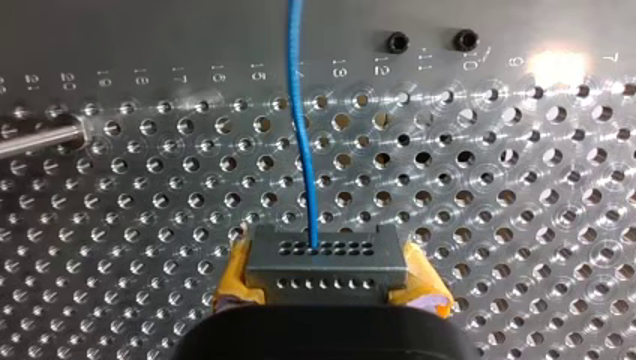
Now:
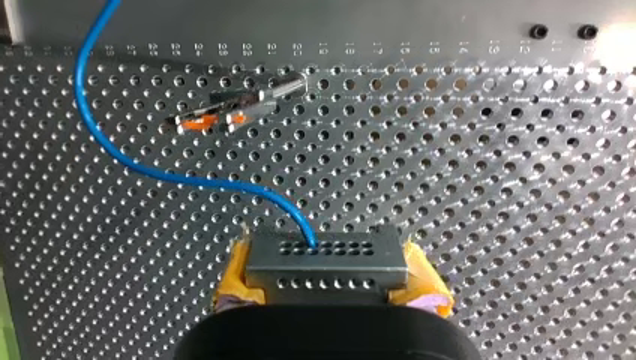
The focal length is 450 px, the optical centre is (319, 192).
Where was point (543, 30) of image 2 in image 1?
[403, 41]
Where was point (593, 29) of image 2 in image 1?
[471, 36]
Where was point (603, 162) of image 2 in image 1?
[510, 222]
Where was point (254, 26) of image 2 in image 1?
[3, 54]
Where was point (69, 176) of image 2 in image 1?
out of view
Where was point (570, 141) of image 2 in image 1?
[463, 194]
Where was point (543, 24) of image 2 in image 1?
[402, 32]
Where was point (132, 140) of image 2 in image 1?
out of view
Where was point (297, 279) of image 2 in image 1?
moved
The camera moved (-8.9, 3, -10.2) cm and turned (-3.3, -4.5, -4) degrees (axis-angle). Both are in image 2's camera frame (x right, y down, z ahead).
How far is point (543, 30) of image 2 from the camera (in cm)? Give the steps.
In image 1: (403, 41)
Lens distortion: small
With the camera's turn undone = (403, 41) rotated by (3.3, 4.5, 4) degrees = (454, 16)
Parallax in x = 454 − 543 = -89 px
Pixels from centre = 454 − 319 = 135 px
Depth = (focal length × move right − pixels from centre × move ahead) ÷ parallax = (450 × (-8.9) − 135 × (-10.2)) ÷ (-89) = (-4005 − (-1377)) ÷ (-89) = -2628 ÷ (-89) = 29.5 cm
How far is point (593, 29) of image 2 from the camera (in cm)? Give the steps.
In image 1: (471, 36)
Lens distortion: small
With the camera's turn undone = (471, 36) rotated by (3.3, 4.5, 4) degrees = (528, 14)
Parallax in x = 528 − 593 = -65 px
Pixels from centre = 528 − 319 = 209 px
Depth = (focal length × move right − pixels from centre × move ahead) ÷ parallax = (450 × (-8.9) − 209 × (-10.2)) ÷ (-65) = (-4005 − (-2131.8)) ÷ (-65) = -1873.2 ÷ (-65) = 28.8 cm
